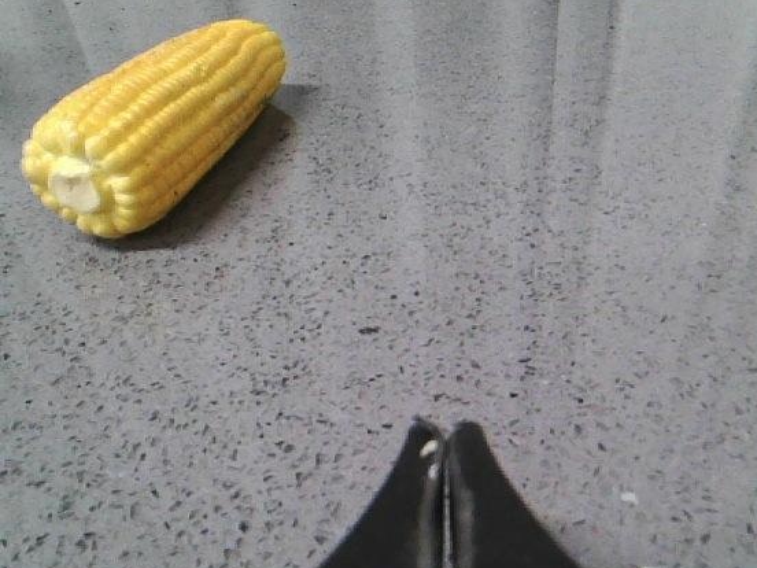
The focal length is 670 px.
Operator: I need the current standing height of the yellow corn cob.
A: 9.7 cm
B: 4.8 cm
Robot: B: 4.8 cm
